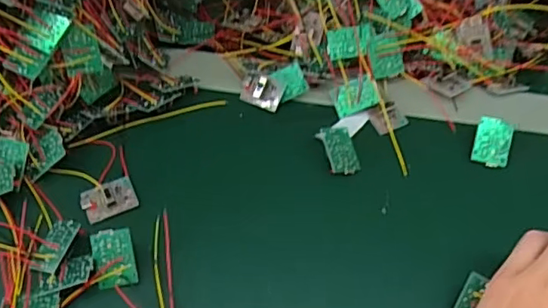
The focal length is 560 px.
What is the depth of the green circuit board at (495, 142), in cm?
42.5
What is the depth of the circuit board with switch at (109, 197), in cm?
39.3
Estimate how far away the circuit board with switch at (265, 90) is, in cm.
45.3
